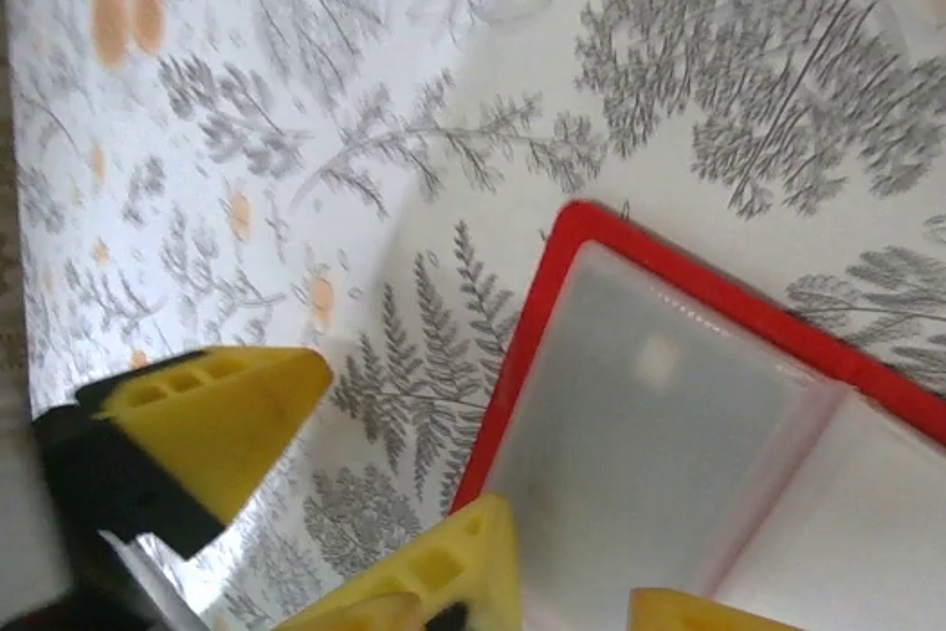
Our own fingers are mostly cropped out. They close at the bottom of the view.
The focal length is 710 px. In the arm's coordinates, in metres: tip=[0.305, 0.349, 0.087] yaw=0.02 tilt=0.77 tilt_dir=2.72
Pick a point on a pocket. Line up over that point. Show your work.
Pocket: pixel (658, 393)
Spot straight below the gripper: (758, 483)
Gap right in the image ≈ -0.023 m
Gap up in the image ≈ 0.017 m
Image right, in the arm's axes = (cos(yaw), sin(yaw)) = (cos(0.02), sin(0.02)) = (1.000, 0.020)
Image up, in the arm's axes = (-sin(yaw), cos(yaw)) = (-0.020, 1.000)
Move = gap right · image right + gap up · image up = -0.023 · (1.000, 0.020) + 0.017 · (-0.020, 1.000) = (-0.023, 0.017) m
New position = tip + move = (0.305, 0.349) + (-0.023, 0.017) = (0.282, 0.366) m
Distance to move = √((-0.023)² + 0.017²) = 0.029 m
Lined up already (within 0.02 m)? 0.029 ≥ 0.02, so no
